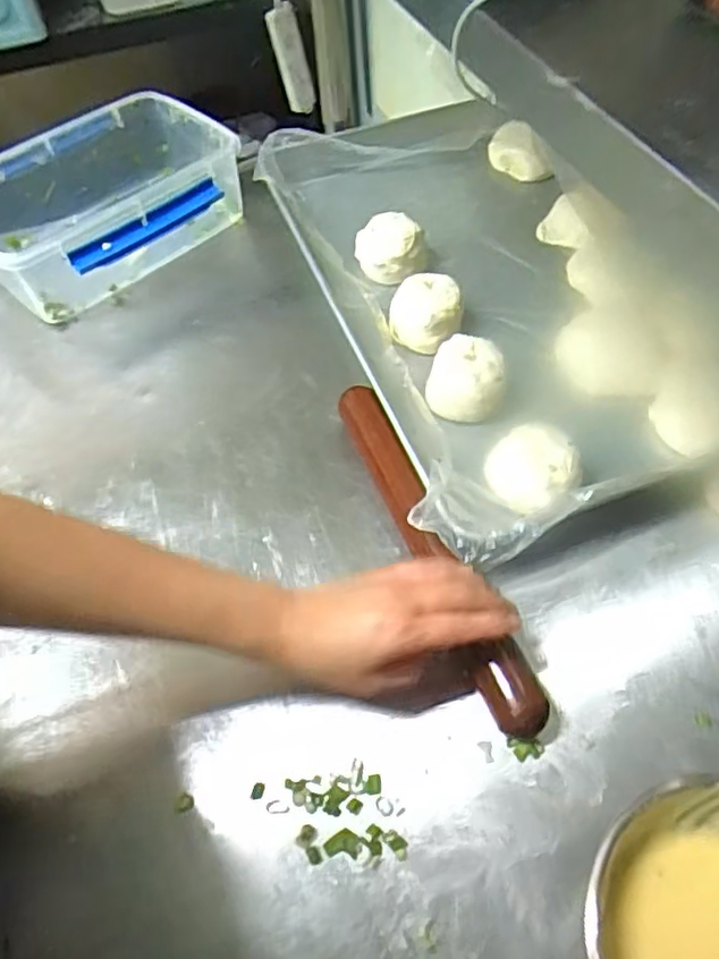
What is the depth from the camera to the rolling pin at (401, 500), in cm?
53.6
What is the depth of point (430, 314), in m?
0.640
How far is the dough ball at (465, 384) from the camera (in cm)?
61.5
